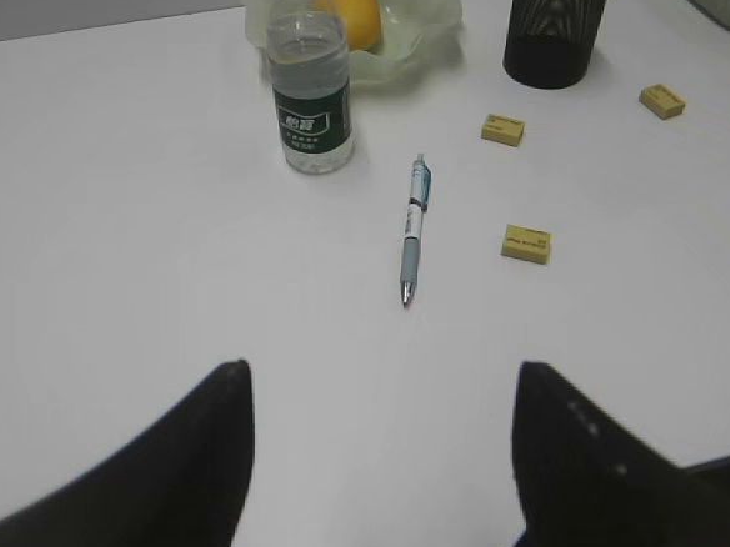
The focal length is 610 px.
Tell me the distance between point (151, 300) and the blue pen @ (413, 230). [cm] 19.1
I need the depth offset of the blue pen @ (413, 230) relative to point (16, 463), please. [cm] 8.5
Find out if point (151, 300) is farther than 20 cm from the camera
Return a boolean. True
